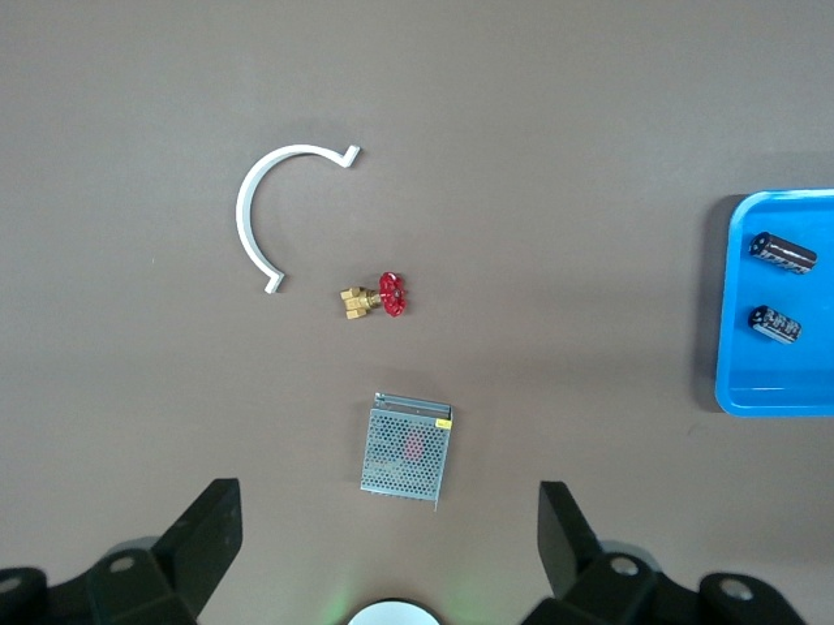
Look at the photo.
Operator: What's the z-distance of the red valve at [392, 293] from the camera? Measure in cm.
Robot: 57.2 centimetres
Operator: In the gripper's camera frame: up or down to point at the red valve at [392, 293]?
Robot: up
